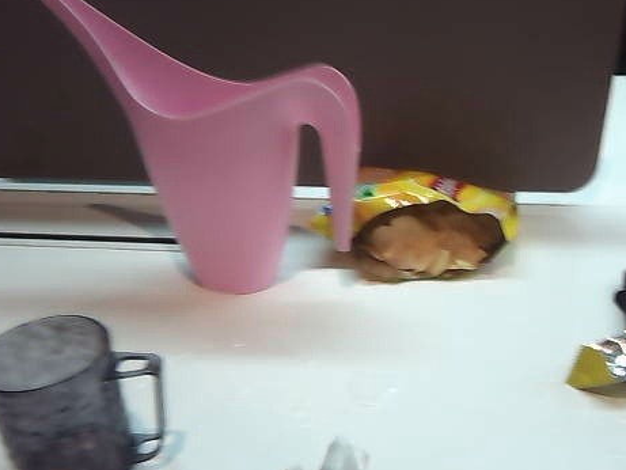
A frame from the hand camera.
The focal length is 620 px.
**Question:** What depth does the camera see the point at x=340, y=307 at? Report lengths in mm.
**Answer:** ~588mm

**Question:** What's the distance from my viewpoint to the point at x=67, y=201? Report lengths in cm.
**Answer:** ~85.2cm

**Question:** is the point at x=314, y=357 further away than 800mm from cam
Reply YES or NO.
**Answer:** NO

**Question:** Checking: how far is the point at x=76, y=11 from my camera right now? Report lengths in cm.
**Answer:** ~57.7cm

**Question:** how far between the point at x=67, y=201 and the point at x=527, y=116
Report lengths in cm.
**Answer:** ~59.7cm

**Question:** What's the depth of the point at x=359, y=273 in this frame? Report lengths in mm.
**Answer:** ~645mm

